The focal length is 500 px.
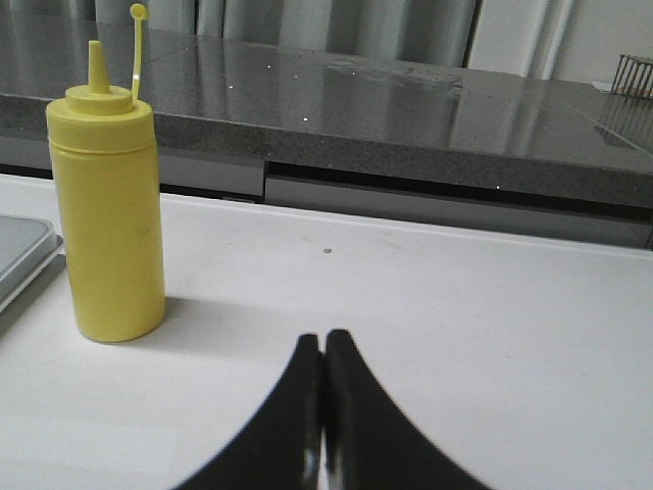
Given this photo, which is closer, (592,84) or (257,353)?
(257,353)

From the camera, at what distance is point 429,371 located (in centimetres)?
36.9

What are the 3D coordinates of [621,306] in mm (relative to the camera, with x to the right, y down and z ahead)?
(279, 69, 475)

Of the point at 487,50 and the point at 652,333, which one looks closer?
the point at 652,333

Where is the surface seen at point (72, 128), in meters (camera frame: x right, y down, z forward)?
(-0.141, -0.059, 0.286)

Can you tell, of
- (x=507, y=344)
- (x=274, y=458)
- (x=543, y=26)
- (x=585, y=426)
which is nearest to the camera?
(x=274, y=458)

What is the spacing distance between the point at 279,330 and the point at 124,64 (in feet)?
1.76

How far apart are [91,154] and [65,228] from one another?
59 mm

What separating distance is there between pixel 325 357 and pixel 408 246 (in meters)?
0.45

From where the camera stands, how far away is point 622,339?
0.43m

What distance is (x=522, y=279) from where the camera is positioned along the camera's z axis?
50.1 centimetres

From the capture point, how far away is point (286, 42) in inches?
44.25

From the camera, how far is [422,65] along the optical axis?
105.4cm

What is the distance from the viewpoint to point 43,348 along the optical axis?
0.35m

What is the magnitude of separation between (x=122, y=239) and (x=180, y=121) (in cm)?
25.6

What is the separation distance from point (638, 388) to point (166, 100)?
1.772ft

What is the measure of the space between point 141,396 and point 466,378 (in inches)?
8.81

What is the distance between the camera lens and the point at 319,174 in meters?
0.59

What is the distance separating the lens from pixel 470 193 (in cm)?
59.0

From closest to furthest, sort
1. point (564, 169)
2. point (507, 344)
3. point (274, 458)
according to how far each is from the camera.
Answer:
point (274, 458) → point (507, 344) → point (564, 169)

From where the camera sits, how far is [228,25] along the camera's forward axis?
1.08m

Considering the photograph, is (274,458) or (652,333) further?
(652,333)

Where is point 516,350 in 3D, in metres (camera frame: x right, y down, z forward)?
(0.153, 0.093, 0.401)
